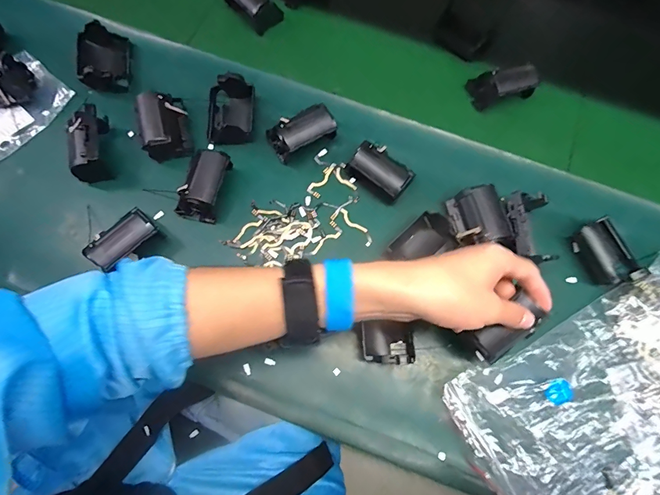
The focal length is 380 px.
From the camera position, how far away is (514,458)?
348 mm

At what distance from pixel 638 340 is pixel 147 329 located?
0.452m

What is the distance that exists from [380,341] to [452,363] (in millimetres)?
77

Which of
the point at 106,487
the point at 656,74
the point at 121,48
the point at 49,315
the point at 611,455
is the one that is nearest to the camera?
the point at 49,315

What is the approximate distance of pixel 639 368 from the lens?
1.244ft

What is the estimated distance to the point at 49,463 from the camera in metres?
0.426

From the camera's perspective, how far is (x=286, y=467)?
458mm

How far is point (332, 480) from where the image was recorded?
512mm

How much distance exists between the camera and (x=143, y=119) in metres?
0.407

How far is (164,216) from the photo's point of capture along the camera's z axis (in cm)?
42.3

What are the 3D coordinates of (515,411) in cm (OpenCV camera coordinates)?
(17.7, 15.7, 36.7)

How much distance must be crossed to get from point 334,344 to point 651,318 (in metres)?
0.323

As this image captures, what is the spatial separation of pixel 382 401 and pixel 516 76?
0.397 meters

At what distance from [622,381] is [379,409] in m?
0.240

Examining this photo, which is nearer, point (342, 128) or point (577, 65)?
point (342, 128)

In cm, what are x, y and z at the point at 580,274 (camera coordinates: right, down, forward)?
(27.3, 2.9, 41.9)

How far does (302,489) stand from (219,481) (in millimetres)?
99

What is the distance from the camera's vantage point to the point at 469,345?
1.288 feet

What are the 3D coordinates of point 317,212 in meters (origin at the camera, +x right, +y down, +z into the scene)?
(-0.014, -0.039, 0.426)

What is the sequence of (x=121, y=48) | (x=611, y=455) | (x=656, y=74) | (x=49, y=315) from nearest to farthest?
1. (x=49, y=315)
2. (x=611, y=455)
3. (x=121, y=48)
4. (x=656, y=74)

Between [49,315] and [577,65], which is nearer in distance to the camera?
[49,315]

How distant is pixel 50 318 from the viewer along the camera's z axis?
228 mm

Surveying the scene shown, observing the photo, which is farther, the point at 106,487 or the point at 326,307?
the point at 106,487
